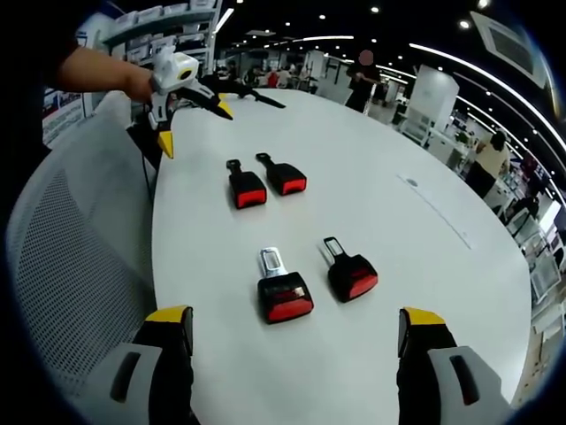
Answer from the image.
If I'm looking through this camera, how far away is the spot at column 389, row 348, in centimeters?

17

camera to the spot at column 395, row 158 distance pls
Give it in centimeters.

59

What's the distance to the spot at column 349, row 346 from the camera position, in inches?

7

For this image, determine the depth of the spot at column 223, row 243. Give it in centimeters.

24

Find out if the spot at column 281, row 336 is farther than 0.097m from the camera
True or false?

true

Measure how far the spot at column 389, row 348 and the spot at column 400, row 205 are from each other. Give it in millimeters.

310

